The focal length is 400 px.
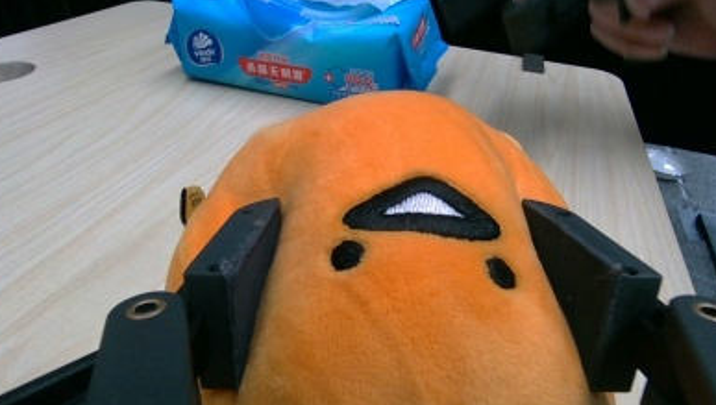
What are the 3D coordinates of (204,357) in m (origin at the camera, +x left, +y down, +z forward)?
(0.027, 0.027, 0.070)

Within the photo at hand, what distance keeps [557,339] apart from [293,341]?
0.149 ft

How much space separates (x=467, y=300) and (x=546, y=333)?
0.047 ft

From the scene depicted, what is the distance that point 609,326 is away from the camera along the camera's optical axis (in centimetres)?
6.9

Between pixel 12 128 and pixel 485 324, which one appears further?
pixel 12 128

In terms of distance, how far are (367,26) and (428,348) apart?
261 mm

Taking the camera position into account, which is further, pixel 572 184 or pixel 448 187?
pixel 572 184

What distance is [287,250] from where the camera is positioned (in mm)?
84

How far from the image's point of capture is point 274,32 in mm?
292

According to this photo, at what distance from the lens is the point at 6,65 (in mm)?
360

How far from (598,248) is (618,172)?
8.91 inches

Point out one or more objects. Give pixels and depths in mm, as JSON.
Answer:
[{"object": "wipes pack", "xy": [306, 43], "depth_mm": 288}]

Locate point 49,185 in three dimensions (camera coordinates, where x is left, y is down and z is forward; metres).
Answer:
(0.177, -0.010, 0.231)

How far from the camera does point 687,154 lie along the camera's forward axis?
150.2cm

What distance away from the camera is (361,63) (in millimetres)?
284

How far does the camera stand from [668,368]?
0.204 feet

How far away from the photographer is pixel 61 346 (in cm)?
15.6

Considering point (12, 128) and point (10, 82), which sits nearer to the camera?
point (12, 128)
